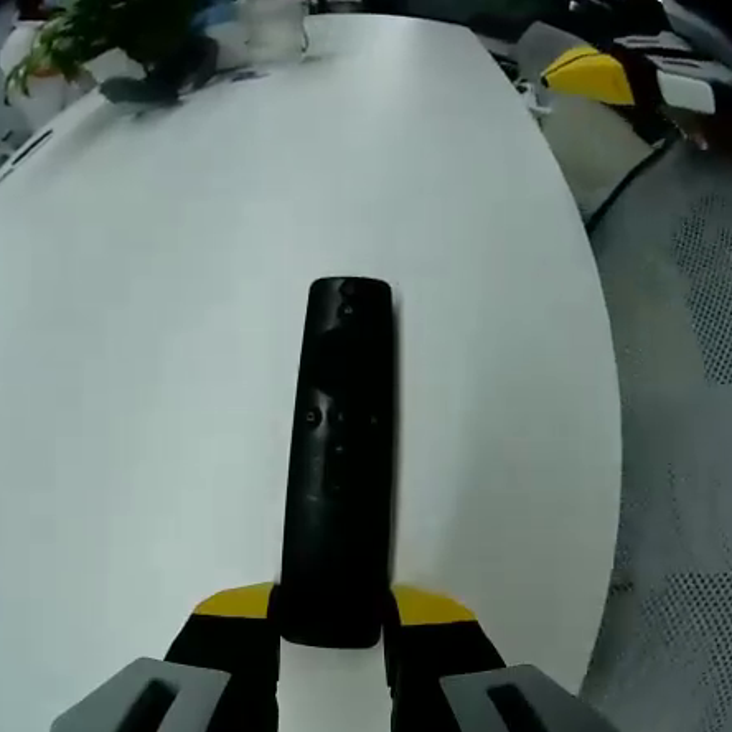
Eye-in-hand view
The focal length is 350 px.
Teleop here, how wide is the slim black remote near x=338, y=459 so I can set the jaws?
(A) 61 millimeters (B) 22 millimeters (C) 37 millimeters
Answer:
C
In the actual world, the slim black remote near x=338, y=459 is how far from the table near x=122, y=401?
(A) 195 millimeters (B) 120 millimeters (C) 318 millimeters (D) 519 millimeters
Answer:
B
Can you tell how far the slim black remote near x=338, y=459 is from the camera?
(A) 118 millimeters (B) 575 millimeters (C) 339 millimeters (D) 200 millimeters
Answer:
A
